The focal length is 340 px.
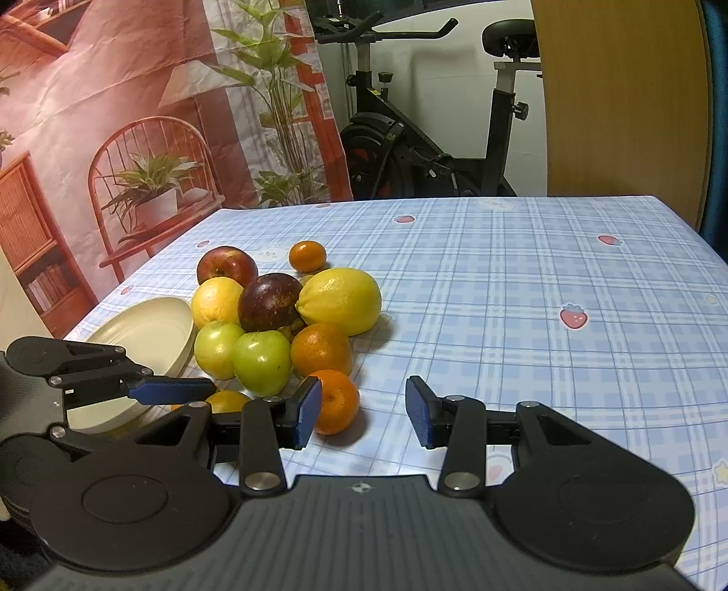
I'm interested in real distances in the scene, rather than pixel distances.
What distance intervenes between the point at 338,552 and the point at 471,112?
4.732 feet

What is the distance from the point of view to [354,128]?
1.246 meters

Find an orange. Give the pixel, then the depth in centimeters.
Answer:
[335,400], 19.6 centimeters

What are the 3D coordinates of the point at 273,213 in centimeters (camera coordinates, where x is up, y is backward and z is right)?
(15.8, -60.0, -16.1)

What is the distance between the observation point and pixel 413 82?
1.263 m

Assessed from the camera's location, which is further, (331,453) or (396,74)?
(396,74)

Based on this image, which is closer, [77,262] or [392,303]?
[392,303]

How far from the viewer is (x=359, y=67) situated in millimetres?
1084

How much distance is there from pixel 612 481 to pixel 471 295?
256 mm

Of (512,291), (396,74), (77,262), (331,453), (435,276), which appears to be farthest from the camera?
(396,74)

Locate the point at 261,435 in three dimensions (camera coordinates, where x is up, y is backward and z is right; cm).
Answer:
(-3.3, -7.6, -2.4)

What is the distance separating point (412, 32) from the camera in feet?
3.371

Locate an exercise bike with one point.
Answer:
[414, 140]

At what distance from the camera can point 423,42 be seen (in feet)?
3.611

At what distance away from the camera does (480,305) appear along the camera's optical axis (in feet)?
0.922

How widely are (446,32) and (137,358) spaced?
4.419 feet

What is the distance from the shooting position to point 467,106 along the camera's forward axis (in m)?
1.163

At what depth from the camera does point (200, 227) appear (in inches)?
25.57

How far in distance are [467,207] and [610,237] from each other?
0.670 ft

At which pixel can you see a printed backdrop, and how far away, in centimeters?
(137, 114), 73.0 centimeters
